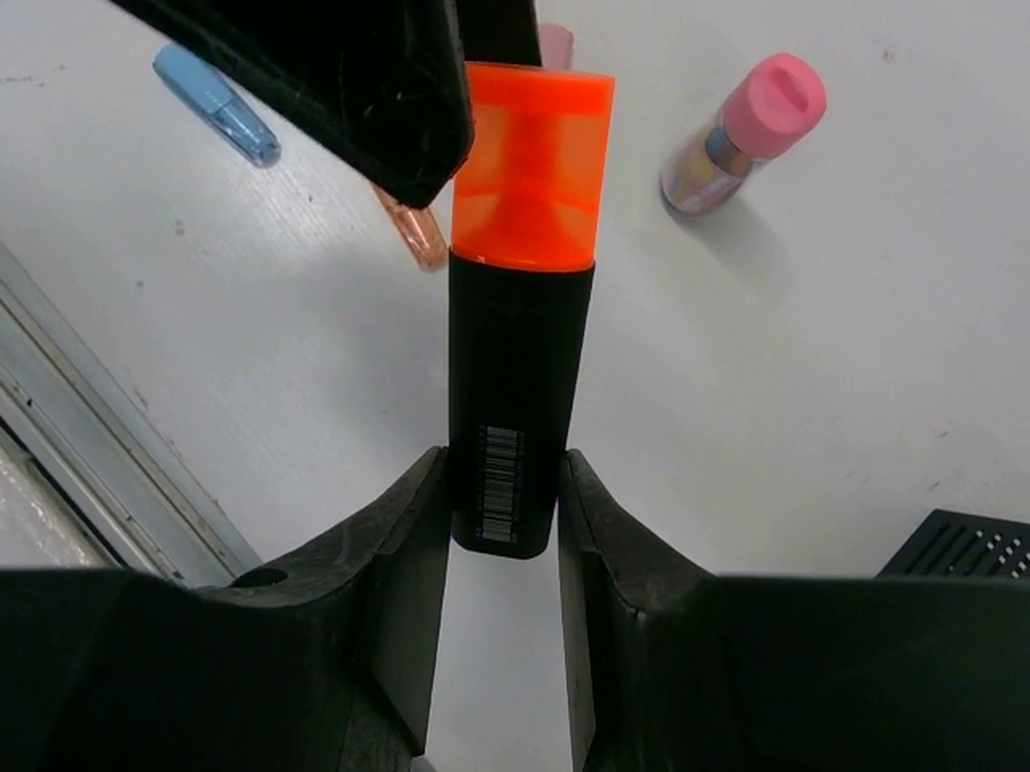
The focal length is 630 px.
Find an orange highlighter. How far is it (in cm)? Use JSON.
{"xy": [527, 185], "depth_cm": 10.6}
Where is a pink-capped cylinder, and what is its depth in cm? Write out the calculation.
Pixel: (778, 103)
Edges: (717, 113), (766, 162)
Span in pixels = √((766 − 717)² + (162 − 113)²) = 69 px
Real span ≈ 3.6 cm
Depth = focal length × real span / span in pixels = 630 × 3.6 / 69 = 32.9 cm
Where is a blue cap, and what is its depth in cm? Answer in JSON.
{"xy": [198, 84], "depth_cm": 37.2}
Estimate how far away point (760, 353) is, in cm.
42.6
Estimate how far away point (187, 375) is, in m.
0.371
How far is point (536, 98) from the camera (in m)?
0.100
